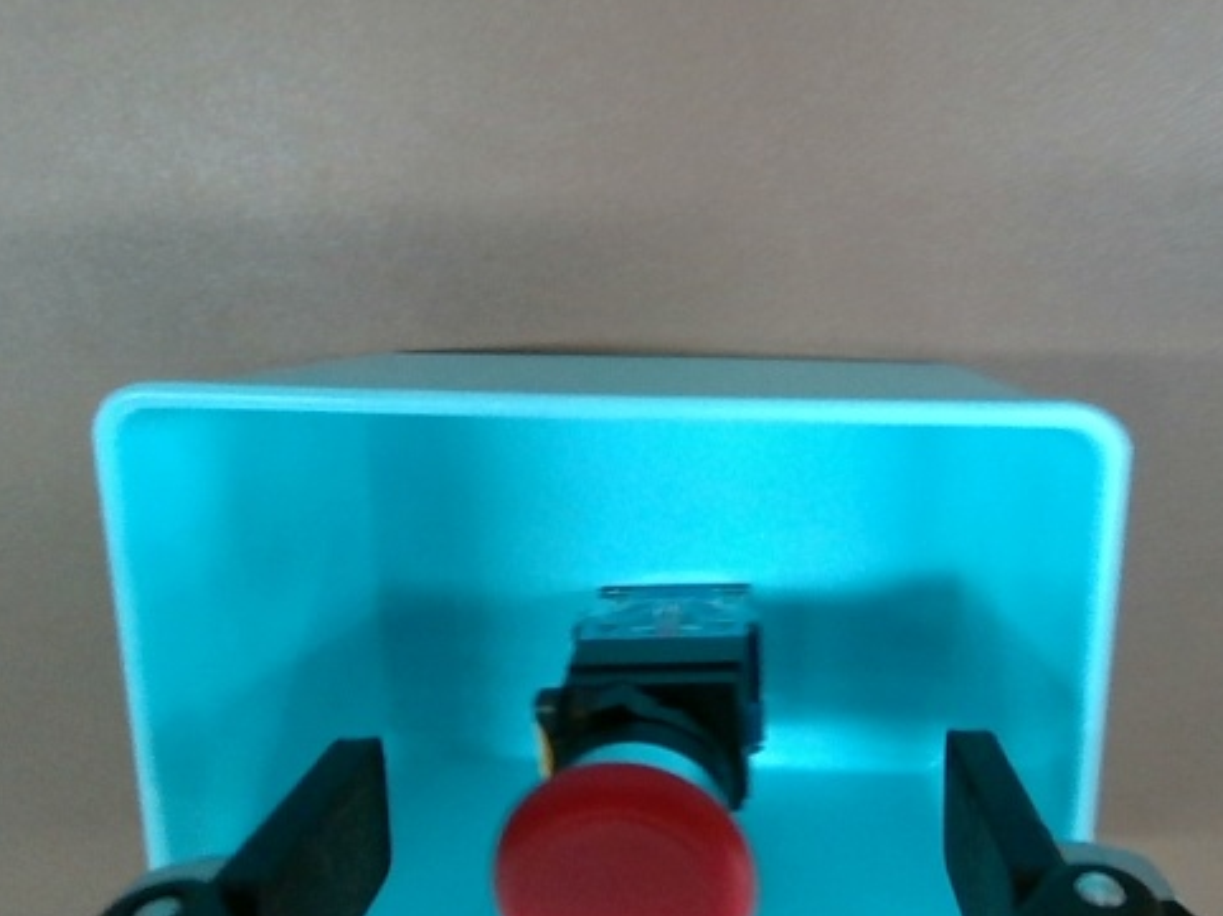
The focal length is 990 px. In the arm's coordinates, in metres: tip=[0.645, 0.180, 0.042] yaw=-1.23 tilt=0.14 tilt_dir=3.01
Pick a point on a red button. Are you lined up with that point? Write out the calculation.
Red button: pixel (625, 871)
Going straight down, the gripper lands at: (669, 760)
Gap right in the picture ~ -0.003 m
Gap up in the picture ~ 0.000 m
Picture right, in the arm's axes = (cos(yaw), sin(yaw)) = (cos(-1.23), sin(-1.23)) = (0.334, -0.942)
Picture up, in the arm's axes = (-sin(yaw), cos(yaw)) = (0.942, 0.334)
Move = gap right * picture right + gap up * picture up = -0.003 * (0.334, -0.942) + 0.000 * (0.942, 0.334) = (-0.001, 0.003) m
Goal = tip + move = (0.645, 0.180) + (-0.001, 0.003) = (0.644, 0.183) m
Distance to move = sqrt((-0.001)**2 + 0.003**2) = 0.003 m
Lined up (within 0.02 m)? 0.003 < 0.02, so yes
